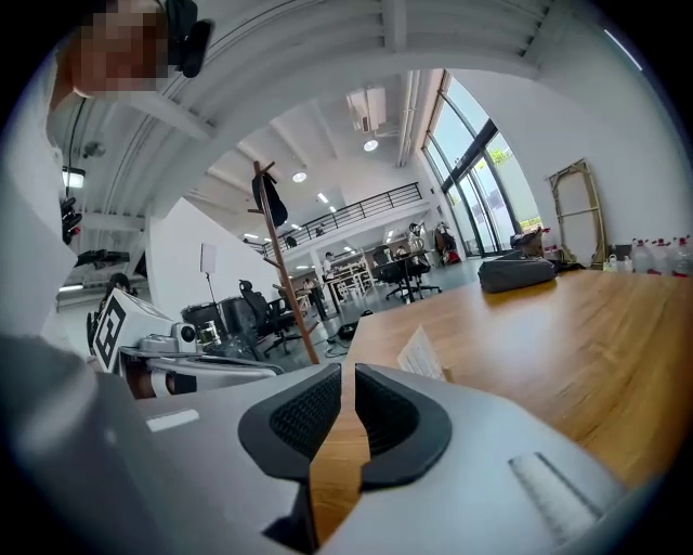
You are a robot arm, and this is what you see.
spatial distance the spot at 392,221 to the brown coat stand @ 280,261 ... 5.5 meters
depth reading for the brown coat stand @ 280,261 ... 0.7 meters
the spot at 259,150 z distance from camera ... 3.8 meters
